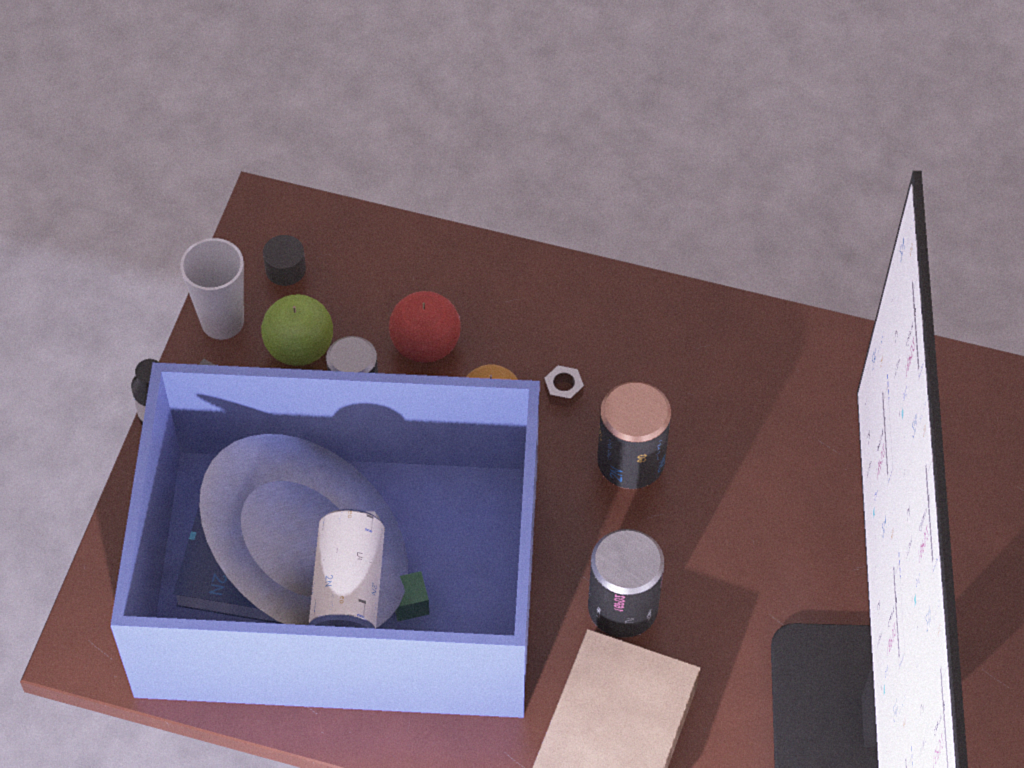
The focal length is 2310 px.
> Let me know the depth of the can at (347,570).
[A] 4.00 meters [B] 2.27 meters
B
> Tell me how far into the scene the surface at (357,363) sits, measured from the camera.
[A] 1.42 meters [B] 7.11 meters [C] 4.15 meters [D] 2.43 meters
D
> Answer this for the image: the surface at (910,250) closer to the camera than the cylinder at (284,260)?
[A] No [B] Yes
B
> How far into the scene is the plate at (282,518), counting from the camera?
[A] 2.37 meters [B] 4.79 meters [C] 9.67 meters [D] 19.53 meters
A
